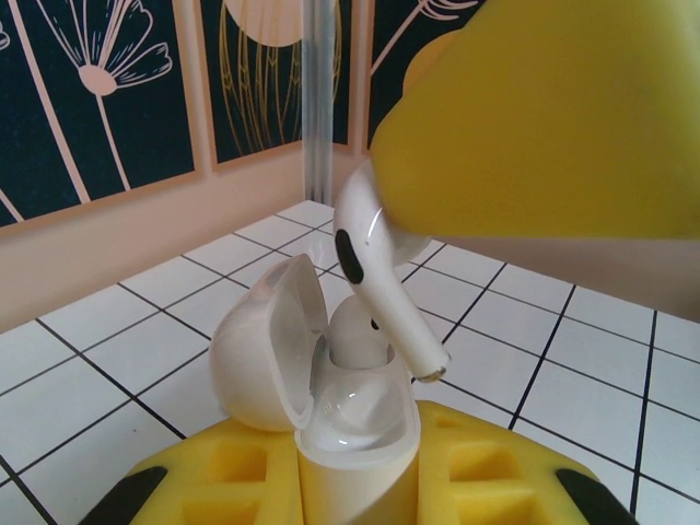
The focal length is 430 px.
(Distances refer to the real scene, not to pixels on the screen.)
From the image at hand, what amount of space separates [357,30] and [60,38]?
0.45 metres

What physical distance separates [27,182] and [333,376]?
0.53 m

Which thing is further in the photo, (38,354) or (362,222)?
(38,354)

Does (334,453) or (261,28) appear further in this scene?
(261,28)

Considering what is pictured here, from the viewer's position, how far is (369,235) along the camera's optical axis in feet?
0.20

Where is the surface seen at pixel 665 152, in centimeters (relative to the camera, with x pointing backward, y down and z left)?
(-3.7, -1.0, -2.7)

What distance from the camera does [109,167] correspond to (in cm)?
53.4

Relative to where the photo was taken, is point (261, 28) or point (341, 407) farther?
point (261, 28)

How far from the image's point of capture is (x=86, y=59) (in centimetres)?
47.7

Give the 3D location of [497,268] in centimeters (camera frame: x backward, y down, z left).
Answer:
(-65.0, 0.5, -22.4)

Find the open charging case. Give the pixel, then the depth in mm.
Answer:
(352, 443), 70 mm

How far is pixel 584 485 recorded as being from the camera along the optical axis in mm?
59

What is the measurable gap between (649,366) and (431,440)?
1.691ft

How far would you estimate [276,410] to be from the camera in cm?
6.6

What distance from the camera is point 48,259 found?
505 mm

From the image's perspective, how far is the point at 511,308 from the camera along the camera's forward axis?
55.8cm

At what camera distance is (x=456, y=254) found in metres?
0.68

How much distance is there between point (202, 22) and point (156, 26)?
0.07 meters
